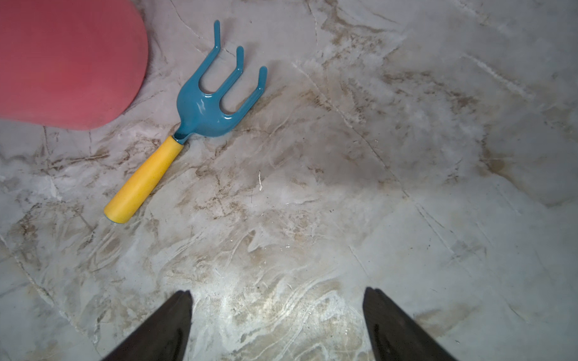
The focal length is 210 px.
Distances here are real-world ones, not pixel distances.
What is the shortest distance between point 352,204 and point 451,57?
0.517 feet

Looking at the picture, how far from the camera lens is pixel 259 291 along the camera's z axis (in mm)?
215

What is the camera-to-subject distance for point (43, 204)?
0.24 metres

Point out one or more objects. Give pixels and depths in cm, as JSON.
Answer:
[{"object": "dark-blue rake", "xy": [195, 112], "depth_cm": 21.6}]

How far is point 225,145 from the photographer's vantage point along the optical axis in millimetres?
223

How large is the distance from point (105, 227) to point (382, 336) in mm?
289

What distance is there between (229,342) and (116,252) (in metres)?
0.16

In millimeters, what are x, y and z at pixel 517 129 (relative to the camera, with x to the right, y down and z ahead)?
(203, -42, 199)

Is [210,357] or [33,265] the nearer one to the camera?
[210,357]

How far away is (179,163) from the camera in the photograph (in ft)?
0.74

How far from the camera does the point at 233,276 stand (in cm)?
21.8

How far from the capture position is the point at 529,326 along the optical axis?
0.19 metres

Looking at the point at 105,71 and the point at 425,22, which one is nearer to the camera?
the point at 105,71

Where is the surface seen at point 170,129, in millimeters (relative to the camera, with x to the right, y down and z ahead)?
(-133, -53, 230)

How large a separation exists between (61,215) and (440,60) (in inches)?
17.25

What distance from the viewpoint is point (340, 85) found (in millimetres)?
214

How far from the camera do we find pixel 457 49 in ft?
0.67
